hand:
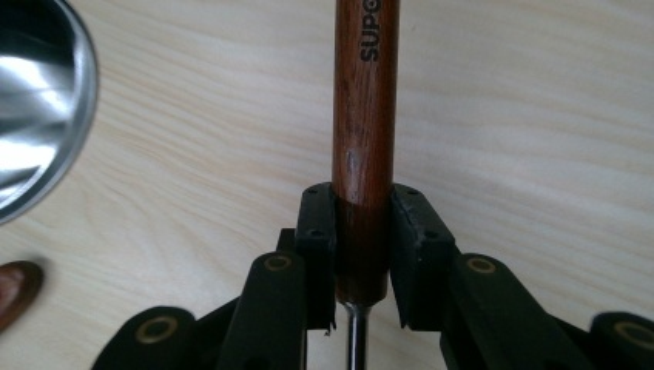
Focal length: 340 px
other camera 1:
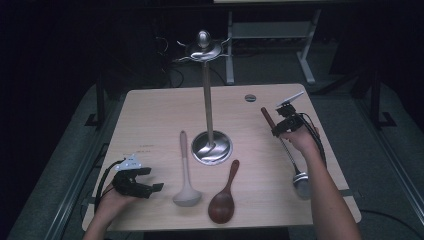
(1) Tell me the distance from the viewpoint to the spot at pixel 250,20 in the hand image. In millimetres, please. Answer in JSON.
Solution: {"answer_mm": 168}
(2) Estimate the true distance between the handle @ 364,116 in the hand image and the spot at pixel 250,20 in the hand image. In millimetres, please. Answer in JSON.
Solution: {"answer_mm": 119}
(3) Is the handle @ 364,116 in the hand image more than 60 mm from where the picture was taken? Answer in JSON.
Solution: {"answer": true}
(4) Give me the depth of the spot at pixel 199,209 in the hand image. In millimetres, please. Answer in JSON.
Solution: {"answer_mm": 160}
